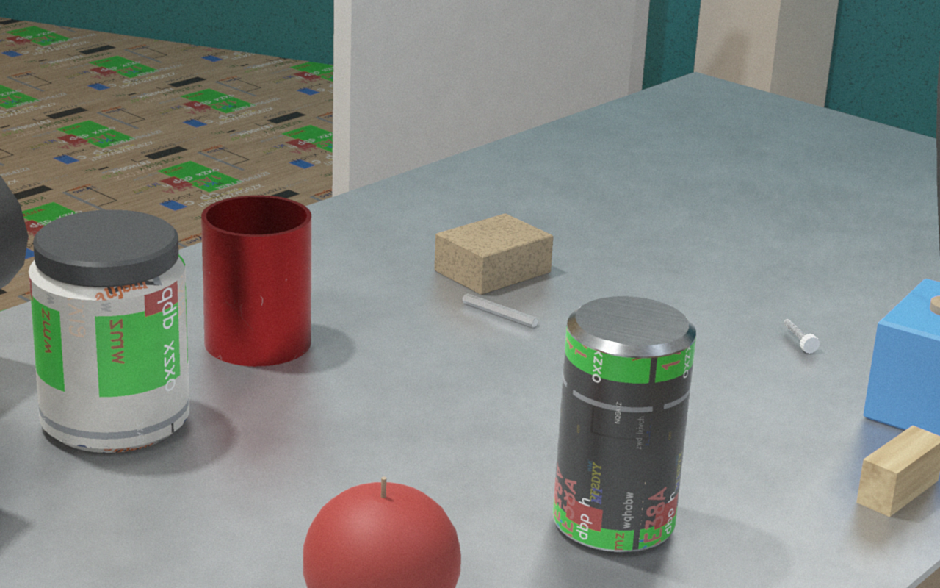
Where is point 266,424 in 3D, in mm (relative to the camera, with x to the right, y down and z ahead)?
(-120, 77, 999)

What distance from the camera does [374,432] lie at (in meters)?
1.00

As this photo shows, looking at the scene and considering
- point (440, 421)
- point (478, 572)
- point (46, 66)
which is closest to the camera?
point (478, 572)

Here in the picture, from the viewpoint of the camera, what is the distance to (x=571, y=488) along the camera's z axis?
2.898ft

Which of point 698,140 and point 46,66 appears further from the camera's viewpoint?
point 46,66

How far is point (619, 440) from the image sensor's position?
33.76 inches

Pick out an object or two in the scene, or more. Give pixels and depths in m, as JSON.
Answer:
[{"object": "box", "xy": [493, 253], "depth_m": 1.171}, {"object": "block", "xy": [899, 471], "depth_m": 0.926}]

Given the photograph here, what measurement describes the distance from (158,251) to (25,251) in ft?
0.44

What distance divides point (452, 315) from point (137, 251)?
0.28 metres

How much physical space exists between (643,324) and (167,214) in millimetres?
2958

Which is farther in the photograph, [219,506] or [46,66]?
[46,66]

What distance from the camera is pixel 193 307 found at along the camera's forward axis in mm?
1139

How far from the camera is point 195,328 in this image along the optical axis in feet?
3.64

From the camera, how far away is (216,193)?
12.597 feet

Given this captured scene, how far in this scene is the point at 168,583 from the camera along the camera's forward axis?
0.85 m

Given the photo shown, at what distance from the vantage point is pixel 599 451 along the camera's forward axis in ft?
2.83

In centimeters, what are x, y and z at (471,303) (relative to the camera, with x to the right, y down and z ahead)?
(0.1, 0.6, 115.7)

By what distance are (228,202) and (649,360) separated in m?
0.35
